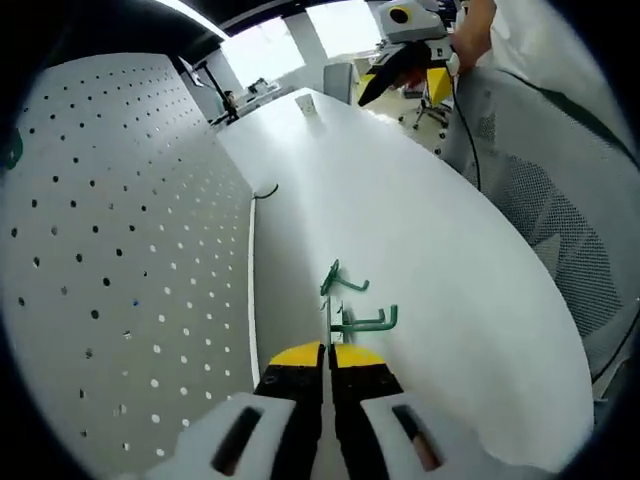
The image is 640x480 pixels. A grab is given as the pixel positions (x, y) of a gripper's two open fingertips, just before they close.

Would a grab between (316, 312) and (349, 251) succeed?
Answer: Yes

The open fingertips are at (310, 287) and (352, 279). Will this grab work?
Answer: Yes

